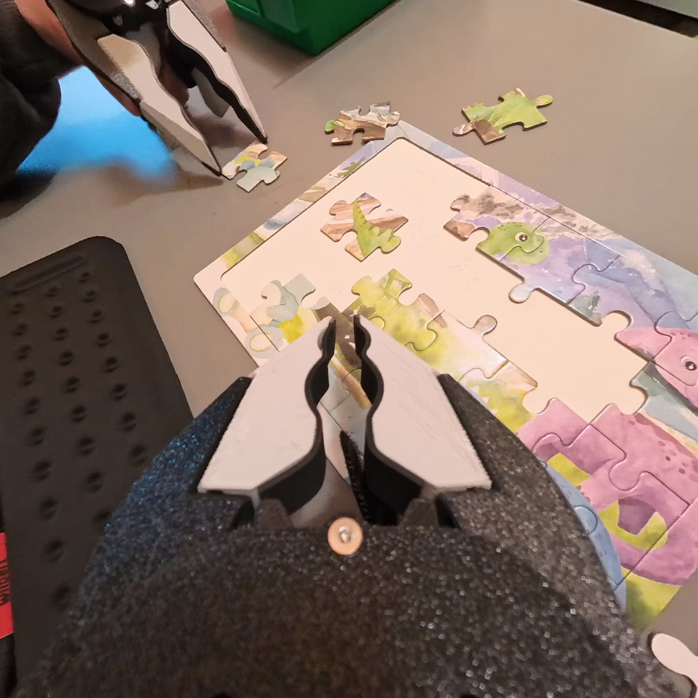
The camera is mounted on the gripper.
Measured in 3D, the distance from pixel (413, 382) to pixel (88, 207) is 14.2 inches.
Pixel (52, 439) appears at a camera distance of 6.5 inches.
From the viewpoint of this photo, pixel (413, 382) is 3.6 inches away.
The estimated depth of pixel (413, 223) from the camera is 8.3 inches.
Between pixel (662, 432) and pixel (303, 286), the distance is 8.2 inches.
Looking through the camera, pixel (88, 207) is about 11.1 inches away.
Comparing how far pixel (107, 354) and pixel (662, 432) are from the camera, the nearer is pixel (662, 432).
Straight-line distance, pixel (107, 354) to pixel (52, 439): 2.1 inches.
